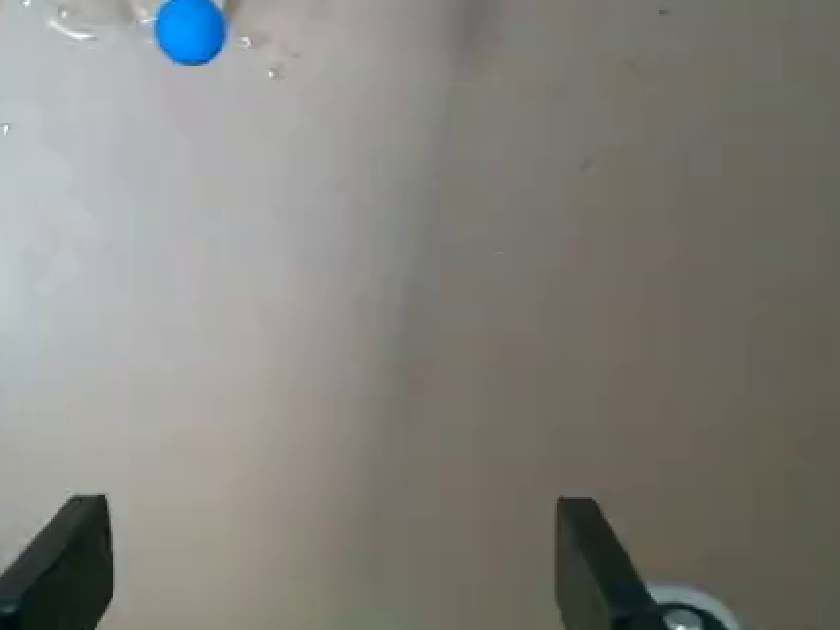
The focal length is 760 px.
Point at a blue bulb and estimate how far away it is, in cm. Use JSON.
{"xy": [190, 28], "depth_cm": 35.4}
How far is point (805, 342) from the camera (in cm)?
55.7
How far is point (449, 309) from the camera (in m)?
0.58
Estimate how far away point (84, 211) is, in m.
0.59
